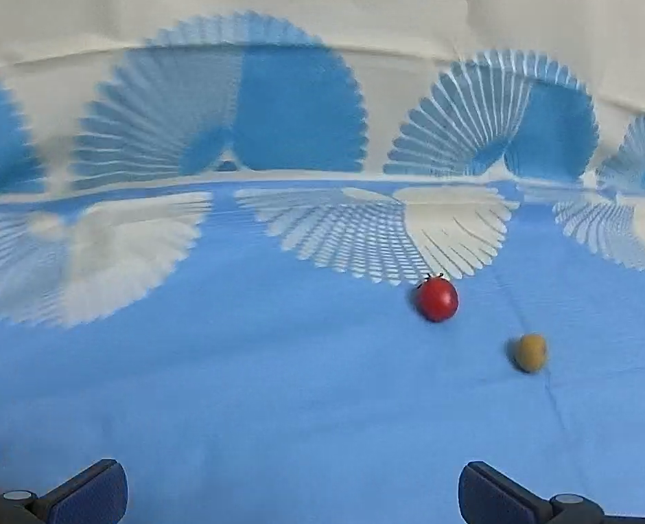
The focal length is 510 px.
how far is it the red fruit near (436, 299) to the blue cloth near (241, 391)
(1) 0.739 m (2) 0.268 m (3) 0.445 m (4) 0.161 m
4

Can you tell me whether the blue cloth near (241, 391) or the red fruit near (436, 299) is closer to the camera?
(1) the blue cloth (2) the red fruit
1

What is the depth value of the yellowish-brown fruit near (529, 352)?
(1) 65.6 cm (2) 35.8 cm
2

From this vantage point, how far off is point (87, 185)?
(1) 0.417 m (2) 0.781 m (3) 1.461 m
1

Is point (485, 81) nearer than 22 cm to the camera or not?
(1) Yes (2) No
2

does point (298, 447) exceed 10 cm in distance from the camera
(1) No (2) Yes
2

